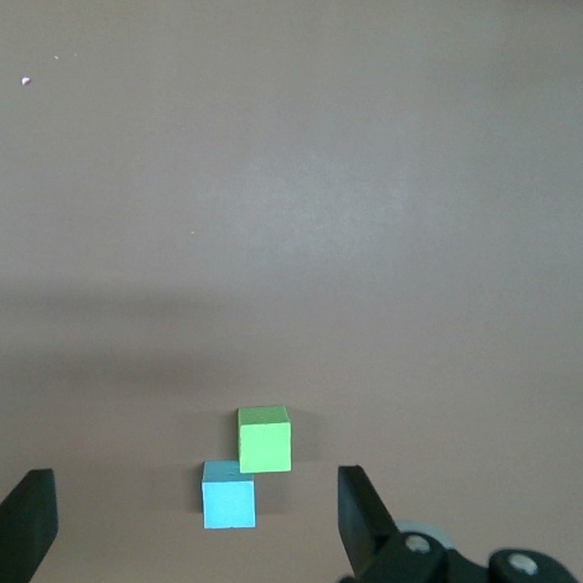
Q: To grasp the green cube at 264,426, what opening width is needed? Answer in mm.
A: The green cube at 264,426 is roughly 59 millimetres across.
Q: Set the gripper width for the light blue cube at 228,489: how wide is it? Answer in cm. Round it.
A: Measured across, the light blue cube at 228,489 comes to 6 centimetres.
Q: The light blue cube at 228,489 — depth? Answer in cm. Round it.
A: Seen from the camera, the light blue cube at 228,489 lies at a depth of 57 centimetres.
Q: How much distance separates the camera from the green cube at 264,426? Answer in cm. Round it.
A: Relative to the camera, the green cube at 264,426 sits at a depth of 56 centimetres.
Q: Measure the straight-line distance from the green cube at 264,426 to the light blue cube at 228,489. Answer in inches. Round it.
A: A straight line from the green cube at 264,426 to the light blue cube at 228,489 would be 3 inches long.
